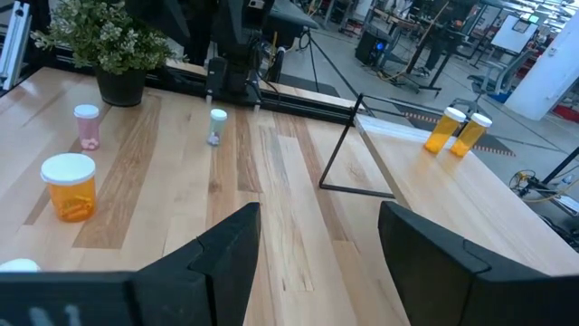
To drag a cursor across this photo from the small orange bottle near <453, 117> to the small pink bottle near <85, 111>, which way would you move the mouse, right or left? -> left
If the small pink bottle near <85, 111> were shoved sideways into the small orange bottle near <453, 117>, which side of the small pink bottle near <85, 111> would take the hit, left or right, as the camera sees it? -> right
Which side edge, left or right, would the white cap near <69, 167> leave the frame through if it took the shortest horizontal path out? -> left
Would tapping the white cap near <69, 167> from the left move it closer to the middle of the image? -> yes
